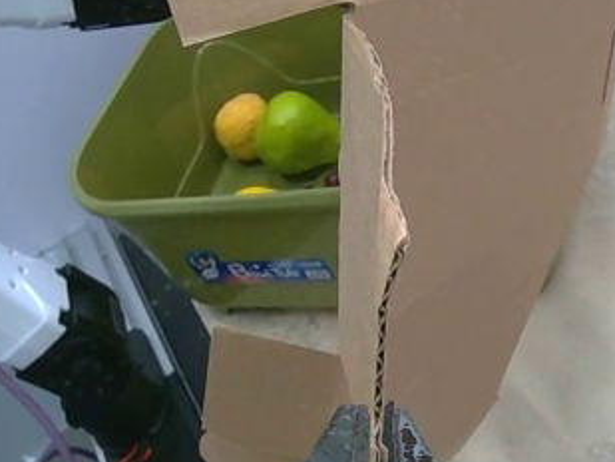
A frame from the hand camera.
Operator: which one is more distant pixel (472, 134) or pixel (550, 417)
Reply in plain English.
Robot: Between pixel (472, 134) and pixel (550, 417), the one lying at greater depth is pixel (550, 417).
Operator: which one is more distant pixel (506, 433) or pixel (369, 445)
Reply in plain English.
Robot: Between pixel (506, 433) and pixel (369, 445), the one lying at greater depth is pixel (506, 433).
Operator: What is the distance between the camera and pixel (124, 224)? Reply in plain English.
Robot: Along the camera's viewing axis, pixel (124, 224) is 59.9 cm out.
Operator: Camera-to-pixel (48, 385) range? Reply in plain English.
Robot: Pixel (48, 385) lies at roughly 55.3 cm from the camera.
Operator: Is pixel (532, 341) out past 30 cm from the camera? Write 1 for yes and 0 for no.
Robot: 1
